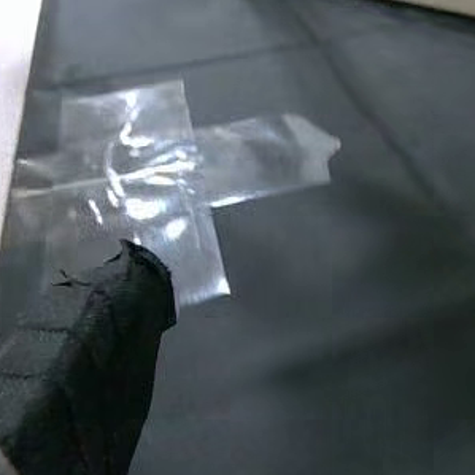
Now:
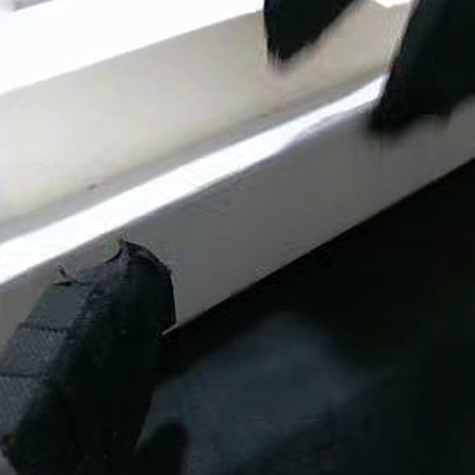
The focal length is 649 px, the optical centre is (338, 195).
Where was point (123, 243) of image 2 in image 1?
on the gripper
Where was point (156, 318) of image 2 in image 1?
on the gripper
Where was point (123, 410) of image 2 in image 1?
on the gripper
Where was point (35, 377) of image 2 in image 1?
on the gripper
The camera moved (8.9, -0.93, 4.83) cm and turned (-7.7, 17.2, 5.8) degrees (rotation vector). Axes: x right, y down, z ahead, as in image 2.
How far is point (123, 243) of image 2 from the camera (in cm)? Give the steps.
In image 1: it moves with the camera, so can't triangulate
Depth ≈ 9.7 cm
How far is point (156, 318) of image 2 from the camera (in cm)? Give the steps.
In image 1: it moves with the camera, so can't triangulate
Depth ≈ 9.8 cm
